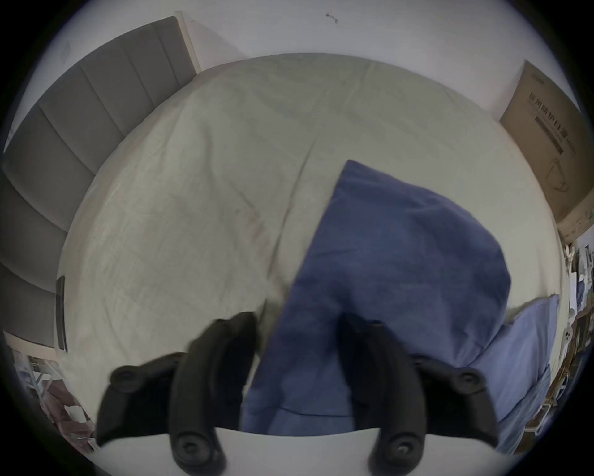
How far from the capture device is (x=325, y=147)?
16.2 centimetres

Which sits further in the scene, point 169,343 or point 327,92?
point 327,92

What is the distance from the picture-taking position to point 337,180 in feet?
0.48

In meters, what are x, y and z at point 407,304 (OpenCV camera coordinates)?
(0.077, 0.046, 0.102)

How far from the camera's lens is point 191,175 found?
160 mm

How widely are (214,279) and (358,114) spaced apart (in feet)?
0.84

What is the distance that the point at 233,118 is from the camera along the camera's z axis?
0.20m

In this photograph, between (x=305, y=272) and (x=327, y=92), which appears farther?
(x=327, y=92)

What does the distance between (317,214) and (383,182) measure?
0.229 ft

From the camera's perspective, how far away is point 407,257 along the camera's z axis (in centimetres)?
11.2

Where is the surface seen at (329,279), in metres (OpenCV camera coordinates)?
(0.021, 0.027, 0.112)

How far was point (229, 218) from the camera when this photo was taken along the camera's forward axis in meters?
0.14

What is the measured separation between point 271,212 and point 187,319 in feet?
0.35

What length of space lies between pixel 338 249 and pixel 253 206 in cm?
7.5

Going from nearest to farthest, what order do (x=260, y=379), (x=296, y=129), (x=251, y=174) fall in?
(x=260, y=379)
(x=251, y=174)
(x=296, y=129)

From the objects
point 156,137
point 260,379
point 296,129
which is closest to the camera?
point 260,379

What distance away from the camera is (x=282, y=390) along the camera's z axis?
0.287 feet

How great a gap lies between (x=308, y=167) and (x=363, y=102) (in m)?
0.18

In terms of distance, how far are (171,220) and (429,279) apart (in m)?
0.23

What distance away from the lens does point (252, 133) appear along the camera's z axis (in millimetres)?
180

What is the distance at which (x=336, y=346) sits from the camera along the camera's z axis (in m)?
0.10

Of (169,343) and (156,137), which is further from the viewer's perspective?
(156,137)

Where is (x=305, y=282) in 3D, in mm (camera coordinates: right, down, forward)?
(5, 29, 113)
